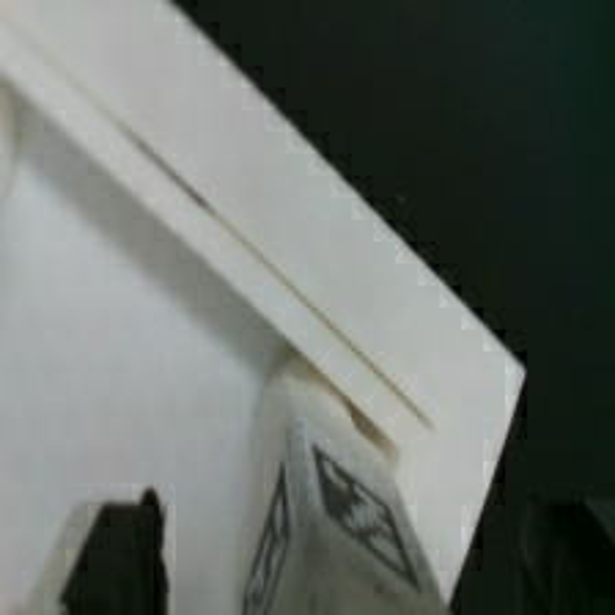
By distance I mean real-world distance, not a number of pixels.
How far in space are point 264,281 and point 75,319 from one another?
6.2cm

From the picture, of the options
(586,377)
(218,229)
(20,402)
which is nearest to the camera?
(218,229)

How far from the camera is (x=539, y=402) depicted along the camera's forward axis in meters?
0.159

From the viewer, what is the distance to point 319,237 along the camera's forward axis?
0.378 ft

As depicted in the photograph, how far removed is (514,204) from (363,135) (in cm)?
5.5

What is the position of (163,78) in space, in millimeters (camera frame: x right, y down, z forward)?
(-36, -31, 107)

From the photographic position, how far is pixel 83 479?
0.450 feet

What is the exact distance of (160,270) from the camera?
0.440 feet

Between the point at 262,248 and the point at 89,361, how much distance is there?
0.202 feet

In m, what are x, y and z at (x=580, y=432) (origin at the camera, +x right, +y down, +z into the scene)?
(0.100, 0.027, 0.162)

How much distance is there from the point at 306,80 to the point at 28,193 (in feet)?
0.277

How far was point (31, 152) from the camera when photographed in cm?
12.6

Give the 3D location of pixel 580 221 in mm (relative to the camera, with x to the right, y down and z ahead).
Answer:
(95, -16, 154)

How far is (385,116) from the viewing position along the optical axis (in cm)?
14.2

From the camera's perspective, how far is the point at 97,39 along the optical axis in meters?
0.104

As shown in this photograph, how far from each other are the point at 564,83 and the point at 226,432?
132 millimetres

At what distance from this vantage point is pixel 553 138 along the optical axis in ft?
0.491

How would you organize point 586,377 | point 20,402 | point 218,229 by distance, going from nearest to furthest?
1. point 218,229
2. point 20,402
3. point 586,377

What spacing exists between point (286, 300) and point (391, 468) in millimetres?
41

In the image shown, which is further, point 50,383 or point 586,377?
point 586,377

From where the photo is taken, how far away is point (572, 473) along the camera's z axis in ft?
0.538

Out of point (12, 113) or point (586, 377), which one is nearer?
point (12, 113)

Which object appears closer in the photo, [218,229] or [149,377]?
[218,229]
